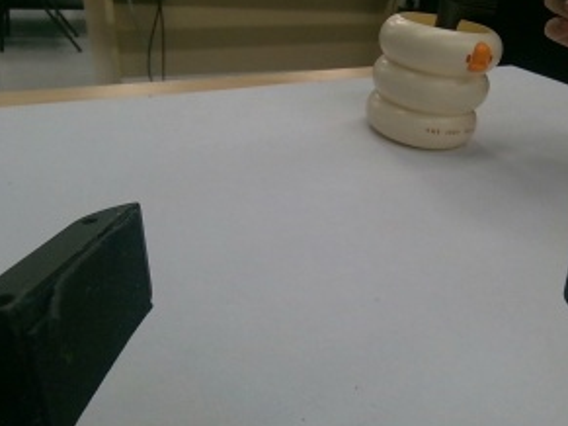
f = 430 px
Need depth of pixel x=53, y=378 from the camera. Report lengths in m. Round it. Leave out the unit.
0.06
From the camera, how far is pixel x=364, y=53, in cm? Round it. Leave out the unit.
190
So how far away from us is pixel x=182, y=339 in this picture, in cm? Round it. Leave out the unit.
18
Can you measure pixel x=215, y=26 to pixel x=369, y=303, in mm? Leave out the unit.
1564
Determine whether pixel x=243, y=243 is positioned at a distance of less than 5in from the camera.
No
